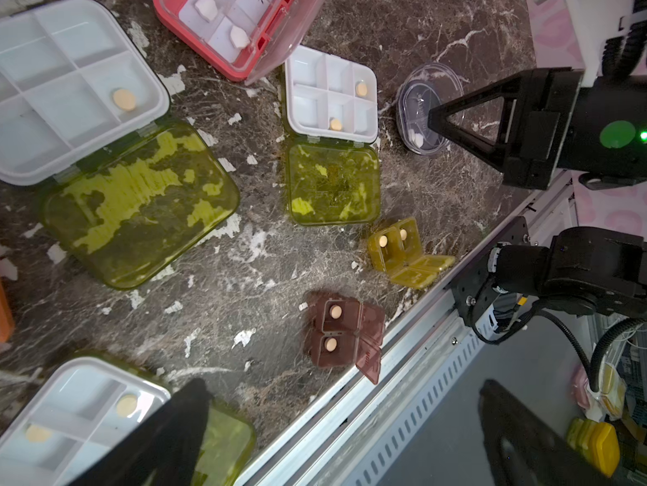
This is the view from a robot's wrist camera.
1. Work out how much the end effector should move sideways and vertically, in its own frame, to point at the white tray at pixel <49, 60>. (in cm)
Move 15.4 centimetres to the left and 9.8 centimetres up.
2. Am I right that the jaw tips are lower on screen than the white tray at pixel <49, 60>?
Yes.
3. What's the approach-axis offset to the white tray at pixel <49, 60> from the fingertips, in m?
0.108 metres forward.
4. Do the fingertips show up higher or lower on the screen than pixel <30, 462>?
In the photo, the fingertips appear higher than pixel <30, 462>.
